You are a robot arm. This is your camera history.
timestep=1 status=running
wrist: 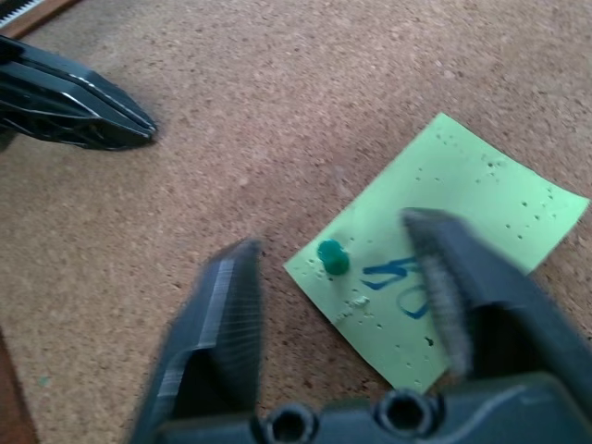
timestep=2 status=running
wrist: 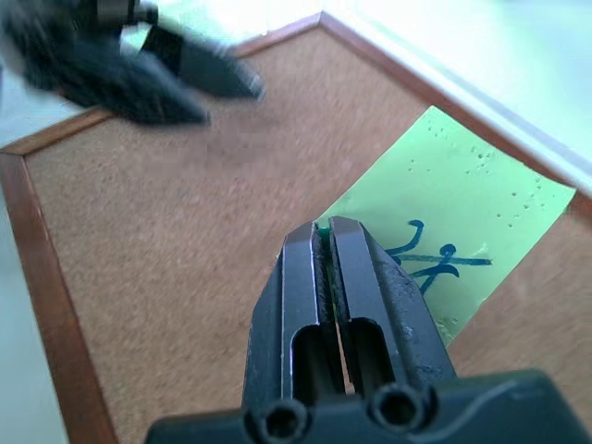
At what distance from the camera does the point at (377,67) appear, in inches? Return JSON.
{"value_in": 12.1}
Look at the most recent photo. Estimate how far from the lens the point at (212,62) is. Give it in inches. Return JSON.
{"value_in": 8.8}
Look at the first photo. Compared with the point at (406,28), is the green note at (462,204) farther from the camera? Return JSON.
{"value": false}
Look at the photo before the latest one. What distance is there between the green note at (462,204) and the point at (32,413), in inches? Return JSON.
{"value_in": 5.9}
